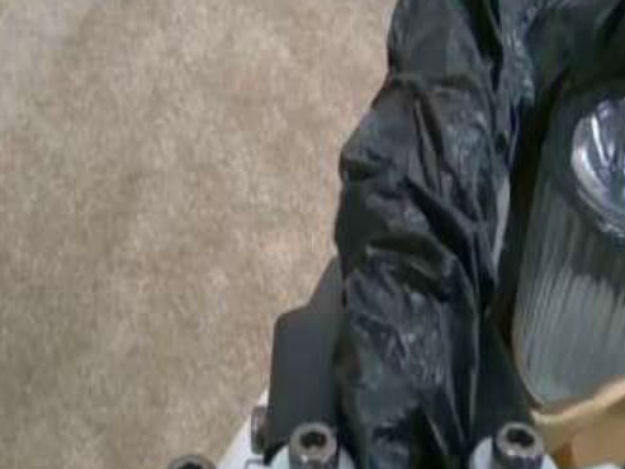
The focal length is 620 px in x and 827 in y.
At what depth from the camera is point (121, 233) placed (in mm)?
535

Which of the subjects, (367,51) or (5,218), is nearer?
(5,218)

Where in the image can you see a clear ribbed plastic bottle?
(624,240)

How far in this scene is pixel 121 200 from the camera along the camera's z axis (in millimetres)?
546

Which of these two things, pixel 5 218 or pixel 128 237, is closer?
pixel 5 218

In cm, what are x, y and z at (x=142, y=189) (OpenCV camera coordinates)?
(-15.3, -2.9, 56.2)

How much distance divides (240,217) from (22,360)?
0.759 ft

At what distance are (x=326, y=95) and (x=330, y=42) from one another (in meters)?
0.068

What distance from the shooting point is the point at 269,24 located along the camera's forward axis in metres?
0.734

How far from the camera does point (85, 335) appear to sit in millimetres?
488

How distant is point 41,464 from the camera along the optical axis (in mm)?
439

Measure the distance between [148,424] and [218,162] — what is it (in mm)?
215

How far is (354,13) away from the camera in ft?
2.754

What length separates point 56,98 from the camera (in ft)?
1.785

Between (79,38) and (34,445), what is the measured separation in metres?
0.283

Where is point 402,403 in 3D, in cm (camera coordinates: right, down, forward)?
(1.4, 2.0, 9.6)

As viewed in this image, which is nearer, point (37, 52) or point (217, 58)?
point (37, 52)

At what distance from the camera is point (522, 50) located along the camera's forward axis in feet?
0.461
